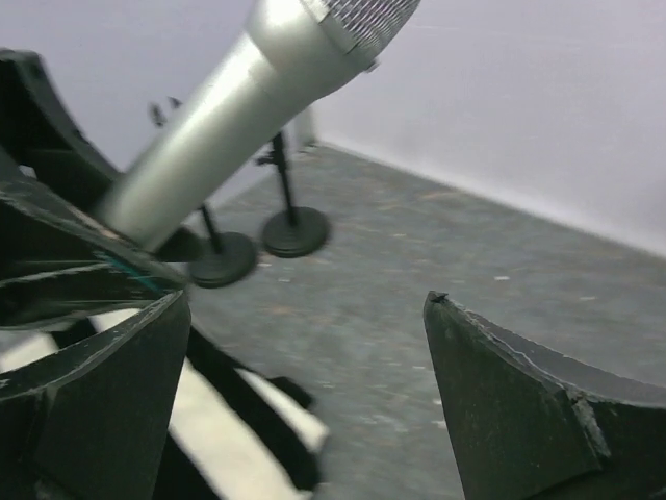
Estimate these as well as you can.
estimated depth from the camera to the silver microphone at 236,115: 6.4 inches
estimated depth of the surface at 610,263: 23.2 inches
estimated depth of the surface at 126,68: 25.5 inches
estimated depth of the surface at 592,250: 24.0 inches
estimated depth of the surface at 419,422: 17.7 inches
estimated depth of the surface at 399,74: 29.4 inches
